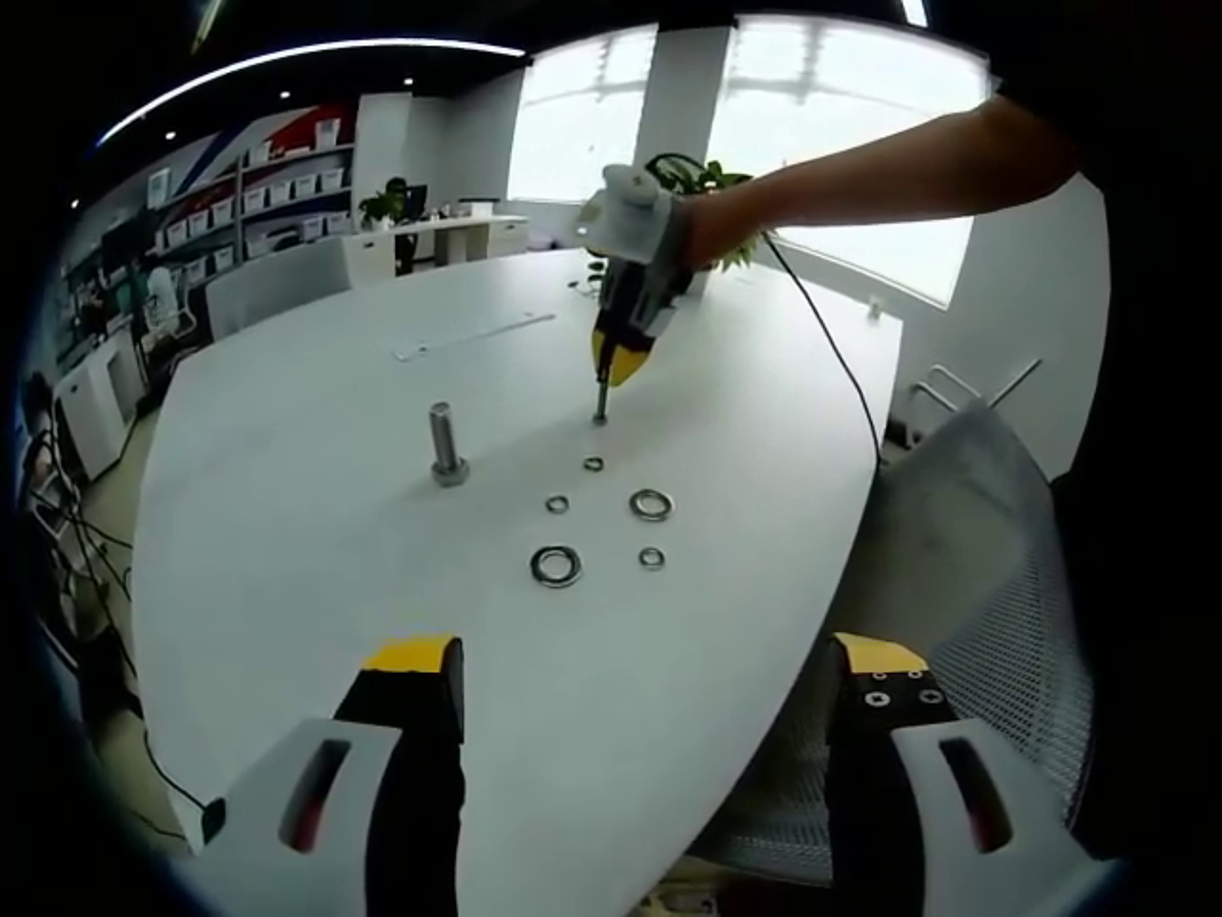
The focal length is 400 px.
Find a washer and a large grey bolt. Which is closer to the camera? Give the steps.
Washer: at (548, 553), depth ≈ 27.0 cm
Large grey bolt: at (451, 469), depth ≈ 30.5 cm
Depths: 27.0 < 30.5
Closer to the camera: washer
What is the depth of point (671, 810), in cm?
14.6
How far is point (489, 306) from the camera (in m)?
0.69
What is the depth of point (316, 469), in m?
0.29
